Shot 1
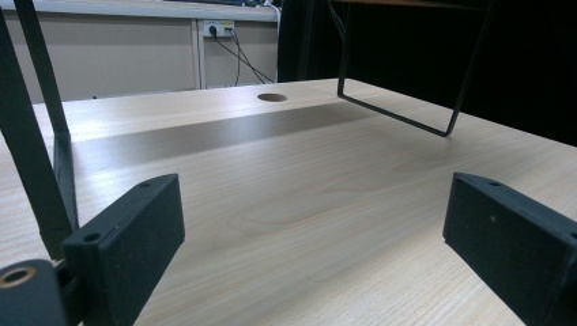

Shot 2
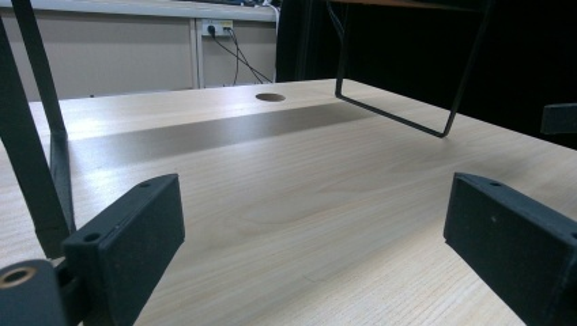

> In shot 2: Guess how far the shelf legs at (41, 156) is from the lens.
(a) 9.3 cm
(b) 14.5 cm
(b) 14.5 cm
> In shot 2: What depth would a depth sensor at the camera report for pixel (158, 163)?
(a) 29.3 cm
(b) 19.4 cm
(a) 29.3 cm
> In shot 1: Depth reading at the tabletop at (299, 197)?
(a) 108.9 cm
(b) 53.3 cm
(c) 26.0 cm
(c) 26.0 cm
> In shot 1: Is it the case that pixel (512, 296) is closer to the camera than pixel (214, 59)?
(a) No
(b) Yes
(b) Yes
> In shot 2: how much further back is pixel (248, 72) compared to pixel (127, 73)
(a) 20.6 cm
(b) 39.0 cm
(b) 39.0 cm
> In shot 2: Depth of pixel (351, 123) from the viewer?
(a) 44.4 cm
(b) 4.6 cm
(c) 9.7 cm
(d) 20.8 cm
(a) 44.4 cm
